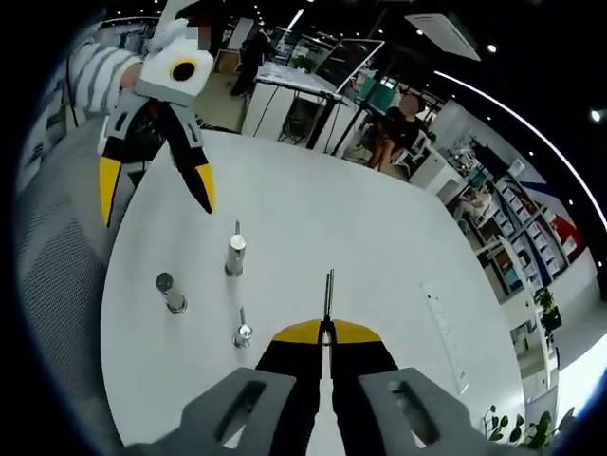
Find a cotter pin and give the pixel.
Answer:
[328,290]

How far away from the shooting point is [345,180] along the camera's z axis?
53.4cm

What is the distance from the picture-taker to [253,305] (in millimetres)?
228

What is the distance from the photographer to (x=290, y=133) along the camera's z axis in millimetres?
2170

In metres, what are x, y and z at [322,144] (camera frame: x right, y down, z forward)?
(0.070, -0.949, 2.043)

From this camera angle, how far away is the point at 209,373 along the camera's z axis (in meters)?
0.151

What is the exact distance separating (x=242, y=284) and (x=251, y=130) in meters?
2.045

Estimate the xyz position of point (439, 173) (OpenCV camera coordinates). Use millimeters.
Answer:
(2040, -972, 2778)

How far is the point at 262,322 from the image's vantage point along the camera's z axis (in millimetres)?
219

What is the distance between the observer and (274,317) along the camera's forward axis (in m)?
0.230

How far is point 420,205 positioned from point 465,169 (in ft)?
12.875

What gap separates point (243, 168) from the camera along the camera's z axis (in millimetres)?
383

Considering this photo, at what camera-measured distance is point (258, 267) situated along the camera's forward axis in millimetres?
265

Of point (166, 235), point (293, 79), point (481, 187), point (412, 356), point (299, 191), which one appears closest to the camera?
point (166, 235)

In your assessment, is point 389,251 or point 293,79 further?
point 293,79

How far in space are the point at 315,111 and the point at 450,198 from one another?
2.981m

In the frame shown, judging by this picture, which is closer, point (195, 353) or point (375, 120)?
point (195, 353)

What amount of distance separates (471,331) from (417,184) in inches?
127.53
